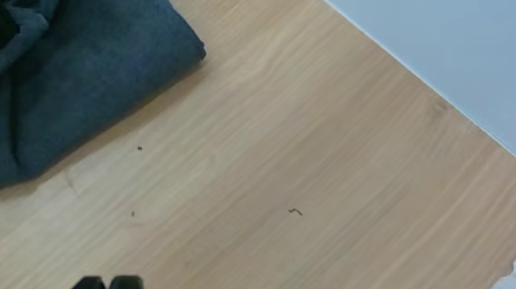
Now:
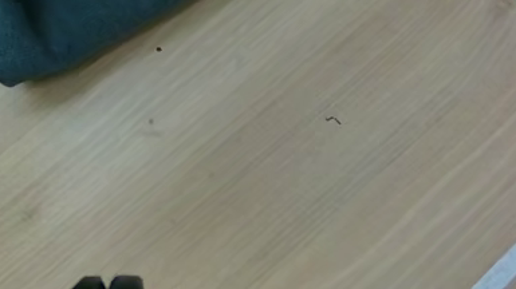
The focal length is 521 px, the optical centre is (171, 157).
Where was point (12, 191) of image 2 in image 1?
[6, 280]
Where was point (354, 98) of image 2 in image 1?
[313, 191]
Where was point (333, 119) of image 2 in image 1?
[295, 211]
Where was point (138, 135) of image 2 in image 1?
[121, 227]
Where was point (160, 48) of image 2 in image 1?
[140, 148]
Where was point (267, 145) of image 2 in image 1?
[237, 235]
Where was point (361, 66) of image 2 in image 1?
[319, 162]
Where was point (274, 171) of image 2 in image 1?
[243, 259]
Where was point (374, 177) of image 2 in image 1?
[333, 263]
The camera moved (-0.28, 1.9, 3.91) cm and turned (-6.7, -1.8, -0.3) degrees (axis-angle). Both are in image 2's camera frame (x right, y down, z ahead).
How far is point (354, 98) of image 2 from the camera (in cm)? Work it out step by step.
Match in image 1: (313, 191)
Lens distortion: small
With the camera's turn undone = (313, 191) rotated by (6.7, 1.8, 0.3) degrees = (331, 131)
Disparity in y = 131 - 98 = 33 px
Pixels from centre = 131 - 157 = -26 px
Depth = (focal length * move down - pixels from centre * move ahead) / disparity = (521 * 1.9 - (-26) * 3.91) / 33 = (989.9 - (-101.66)) / 33 = 1091.56 / 33 = 33.1 cm
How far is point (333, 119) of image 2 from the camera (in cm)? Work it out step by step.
Match in image 1: (295, 211)
Lens distortion: small
With the camera's turn undone = (295, 211) rotated by (6.7, 1.8, 0.3) degrees = (312, 151)
Disparity in y = 151 - 119 = 32 px
Pixels from centre = 151 - 157 = -6 px
Depth = (focal length * move down - pixels from centre * move ahead) / disparity = (521 * 1.9 - (-6) * 3.91) / 32 = (989.9 - (-23.46)) / 32 = 1013.36 / 32 = 31.7 cm
